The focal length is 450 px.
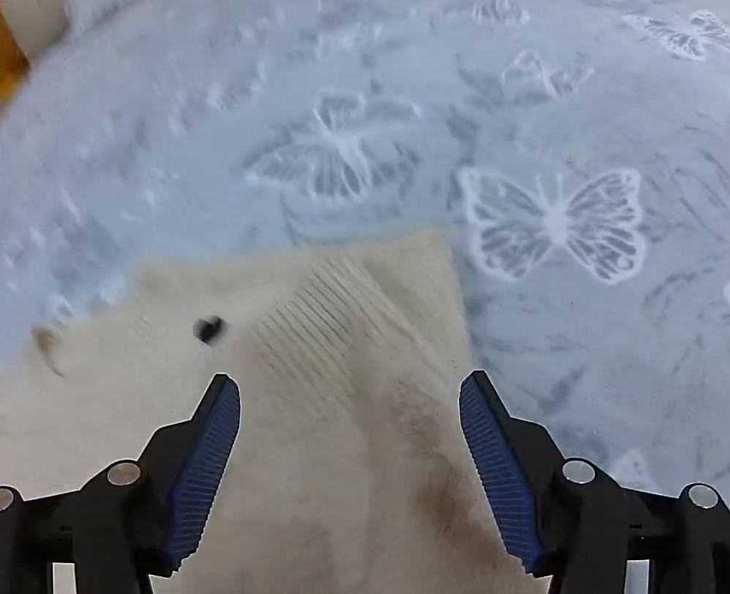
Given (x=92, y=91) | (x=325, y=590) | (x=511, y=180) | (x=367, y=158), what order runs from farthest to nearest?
(x=92, y=91), (x=367, y=158), (x=511, y=180), (x=325, y=590)

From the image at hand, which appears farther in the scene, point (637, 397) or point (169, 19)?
point (169, 19)

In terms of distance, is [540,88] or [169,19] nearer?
[540,88]

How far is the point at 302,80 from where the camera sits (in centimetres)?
42.2

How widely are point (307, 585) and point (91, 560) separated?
0.163m

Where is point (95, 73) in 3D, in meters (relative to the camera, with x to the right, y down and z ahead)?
(-0.590, -0.486, 0.782)

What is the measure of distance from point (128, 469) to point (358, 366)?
0.525 ft

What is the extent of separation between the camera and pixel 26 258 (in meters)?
0.460

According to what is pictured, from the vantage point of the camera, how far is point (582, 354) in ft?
0.682

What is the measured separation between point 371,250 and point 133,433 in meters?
0.198

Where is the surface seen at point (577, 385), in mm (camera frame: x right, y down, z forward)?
(103, 44, 202)

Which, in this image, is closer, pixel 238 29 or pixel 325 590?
pixel 325 590

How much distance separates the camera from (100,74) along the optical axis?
0.755m

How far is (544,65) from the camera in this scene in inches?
12.62

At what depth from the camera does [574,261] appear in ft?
0.767

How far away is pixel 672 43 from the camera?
0.945 ft

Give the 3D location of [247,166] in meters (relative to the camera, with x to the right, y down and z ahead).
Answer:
(-0.101, -0.113, 0.374)

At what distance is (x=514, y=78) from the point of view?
0.323 meters

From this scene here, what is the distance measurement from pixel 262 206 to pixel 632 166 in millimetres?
268

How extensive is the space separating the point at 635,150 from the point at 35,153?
920 mm

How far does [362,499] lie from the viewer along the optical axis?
0.198 meters

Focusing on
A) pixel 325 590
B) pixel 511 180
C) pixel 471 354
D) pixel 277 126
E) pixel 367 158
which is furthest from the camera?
pixel 277 126

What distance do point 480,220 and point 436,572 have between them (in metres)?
0.196
